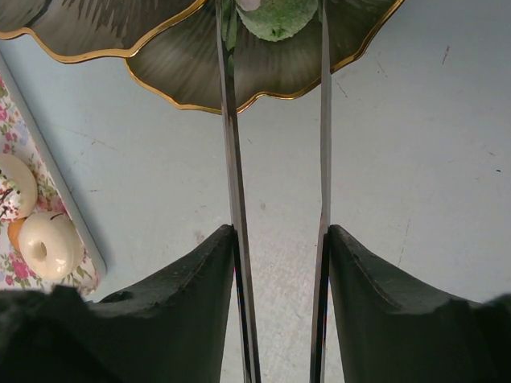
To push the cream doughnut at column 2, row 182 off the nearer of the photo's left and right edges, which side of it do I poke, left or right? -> Right
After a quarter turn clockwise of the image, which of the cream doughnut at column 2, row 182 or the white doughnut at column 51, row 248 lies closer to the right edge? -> The cream doughnut
